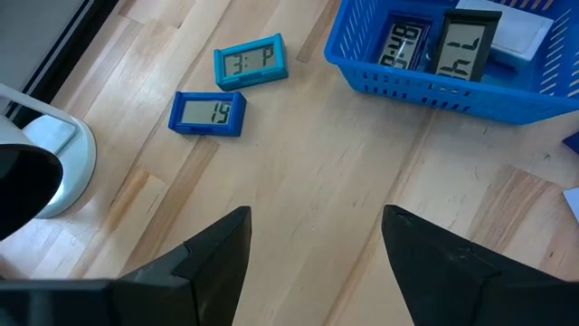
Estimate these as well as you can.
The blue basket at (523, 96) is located 136 mm from the end effector's fingertips.
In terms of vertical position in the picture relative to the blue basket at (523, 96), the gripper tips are further down.
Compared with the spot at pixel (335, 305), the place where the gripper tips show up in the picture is higher.
